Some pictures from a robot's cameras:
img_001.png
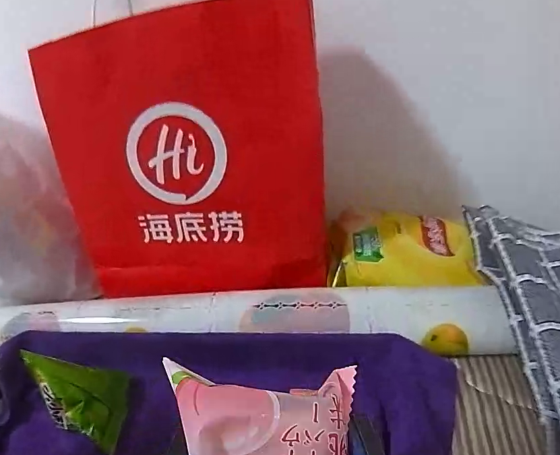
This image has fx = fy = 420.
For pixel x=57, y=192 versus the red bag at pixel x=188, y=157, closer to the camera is the red bag at pixel x=188, y=157.
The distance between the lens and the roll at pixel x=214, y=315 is 31 cm.
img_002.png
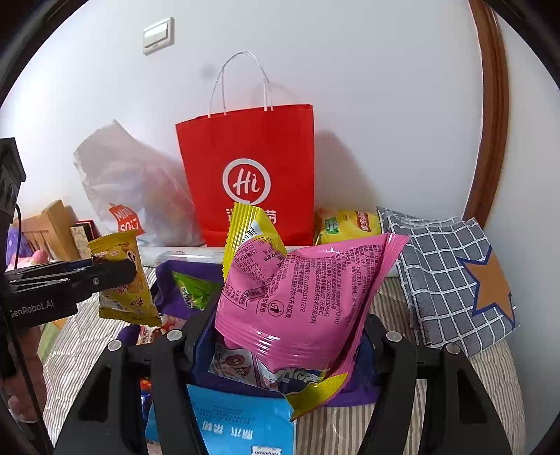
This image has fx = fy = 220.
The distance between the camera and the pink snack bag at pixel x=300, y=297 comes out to 8 cm.
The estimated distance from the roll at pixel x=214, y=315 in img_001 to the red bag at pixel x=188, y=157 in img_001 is 12 cm.
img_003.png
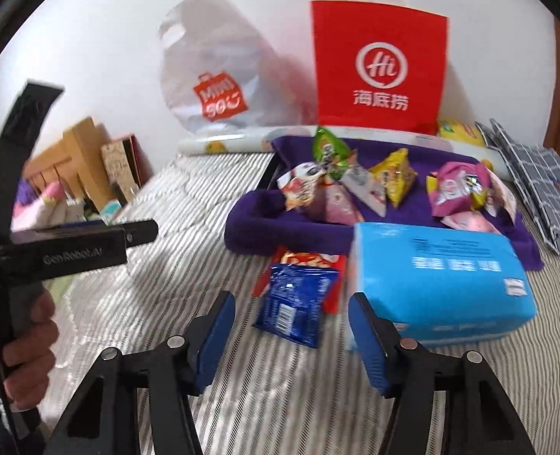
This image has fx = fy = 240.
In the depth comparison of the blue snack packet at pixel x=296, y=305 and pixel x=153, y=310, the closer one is the blue snack packet at pixel x=296, y=305.
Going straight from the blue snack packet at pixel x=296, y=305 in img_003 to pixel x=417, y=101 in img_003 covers 38 cm.
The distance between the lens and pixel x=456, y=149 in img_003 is 30 cm.
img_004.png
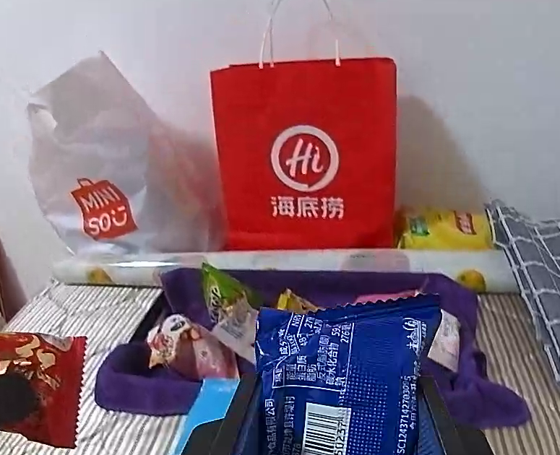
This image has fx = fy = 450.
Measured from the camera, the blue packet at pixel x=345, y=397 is 10 cm away.
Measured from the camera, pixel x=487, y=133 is 60 cm away.
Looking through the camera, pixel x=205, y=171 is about 69 cm away.
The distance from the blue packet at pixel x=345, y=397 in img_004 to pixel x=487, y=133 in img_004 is 61 cm.
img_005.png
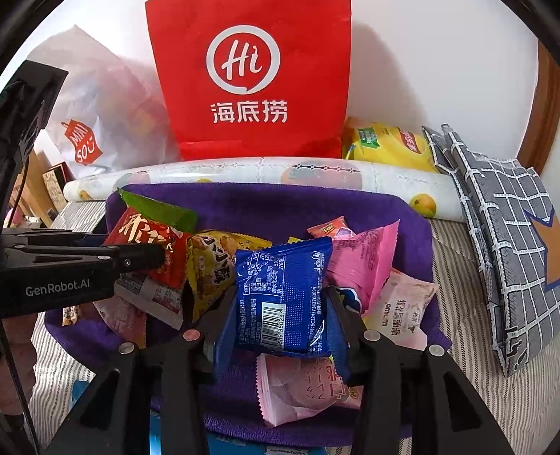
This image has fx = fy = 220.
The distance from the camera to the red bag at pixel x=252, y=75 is 20 cm.
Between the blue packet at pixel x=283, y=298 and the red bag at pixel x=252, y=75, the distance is 22 cm.
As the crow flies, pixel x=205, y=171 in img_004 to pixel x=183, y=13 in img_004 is 25 cm.
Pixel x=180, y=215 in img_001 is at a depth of 33 cm.
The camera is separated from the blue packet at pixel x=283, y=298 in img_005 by 10 cm.
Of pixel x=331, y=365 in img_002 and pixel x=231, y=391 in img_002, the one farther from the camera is pixel x=231, y=391 in img_002.
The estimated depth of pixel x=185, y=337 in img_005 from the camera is 7 cm.
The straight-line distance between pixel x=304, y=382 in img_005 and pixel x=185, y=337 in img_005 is 8 cm.
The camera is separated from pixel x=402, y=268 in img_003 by 13 cm.
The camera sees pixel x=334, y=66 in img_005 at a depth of 17 cm.
